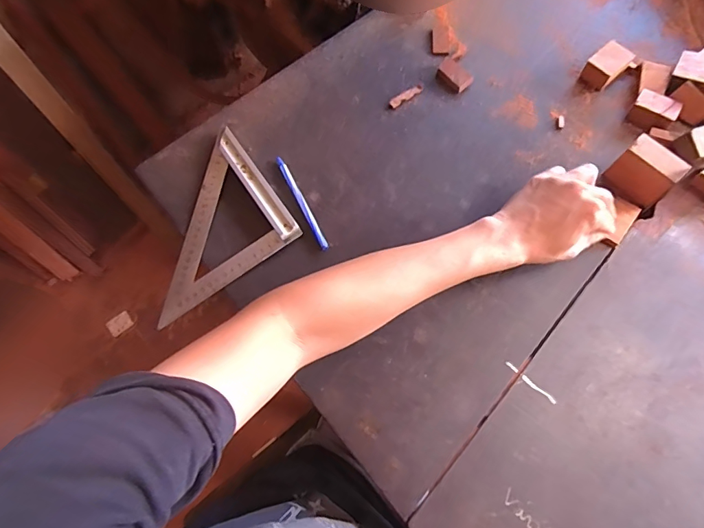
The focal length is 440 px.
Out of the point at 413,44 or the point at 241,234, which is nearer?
the point at 241,234

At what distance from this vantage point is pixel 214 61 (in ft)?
4.46

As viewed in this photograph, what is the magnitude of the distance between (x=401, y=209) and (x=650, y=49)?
413 mm

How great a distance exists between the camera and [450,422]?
433 millimetres

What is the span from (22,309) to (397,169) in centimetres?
135.4

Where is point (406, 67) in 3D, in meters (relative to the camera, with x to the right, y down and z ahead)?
(0.074, -0.267, 0.595)

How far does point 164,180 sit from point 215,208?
0.07 meters

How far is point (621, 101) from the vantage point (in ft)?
1.83

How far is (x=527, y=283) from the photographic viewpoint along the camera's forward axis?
0.48m

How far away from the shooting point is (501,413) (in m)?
0.43

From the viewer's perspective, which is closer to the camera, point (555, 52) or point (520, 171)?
point (520, 171)

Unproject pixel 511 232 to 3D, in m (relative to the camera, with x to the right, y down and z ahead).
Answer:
(0.156, -0.031, 0.428)

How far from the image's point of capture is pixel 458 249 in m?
0.41

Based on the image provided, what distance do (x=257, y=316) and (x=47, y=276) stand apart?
4.443ft

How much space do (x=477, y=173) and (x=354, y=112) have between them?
17.8 cm

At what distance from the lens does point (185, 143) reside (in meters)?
0.56

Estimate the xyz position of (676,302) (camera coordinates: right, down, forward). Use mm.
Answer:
(342, 41, 463)

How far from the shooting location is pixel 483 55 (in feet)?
1.94

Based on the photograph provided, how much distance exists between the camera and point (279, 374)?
0.36m

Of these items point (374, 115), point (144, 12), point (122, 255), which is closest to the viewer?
point (374, 115)

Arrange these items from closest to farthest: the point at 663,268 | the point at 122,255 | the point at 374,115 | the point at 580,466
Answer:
the point at 580,466 → the point at 663,268 → the point at 374,115 → the point at 122,255

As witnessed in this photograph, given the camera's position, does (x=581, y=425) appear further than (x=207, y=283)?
No

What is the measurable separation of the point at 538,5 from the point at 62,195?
1.25 m
